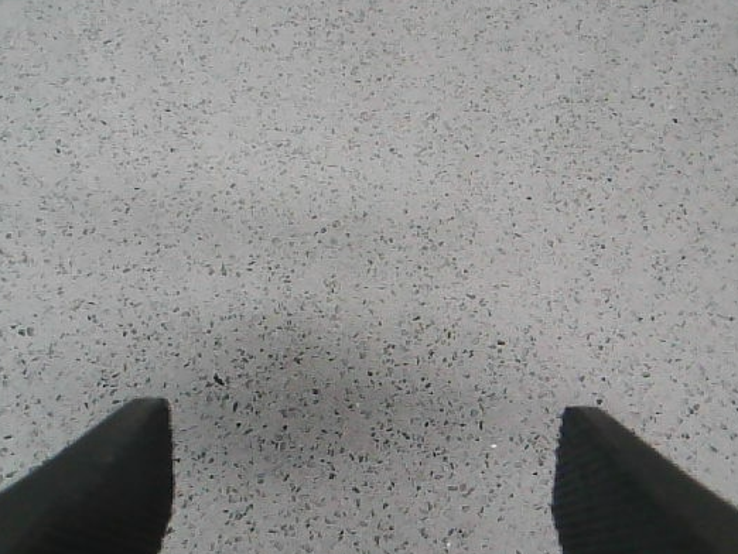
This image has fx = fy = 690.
> what is distance of the point at (150, 139) to the camera
~13.3 inches
> Give me the depth of the point at (505, 300).
~12.0 inches
> How far off is the point at (434, 280) from the point at (496, 527)?
~4.1 inches
> Pick the farther one: the point at (672, 411) or the point at (590, 413).
The point at (672, 411)
> Is the point at (204, 400) less than 30 inches out from the lens? True or false?
True
> Need to know if the point at (434, 280) is further from the camera than the point at (496, 527). True or false?
True
> If I drew a straight line from the point at (150, 139) to the point at (505, 300), how long would it be?
~7.3 inches
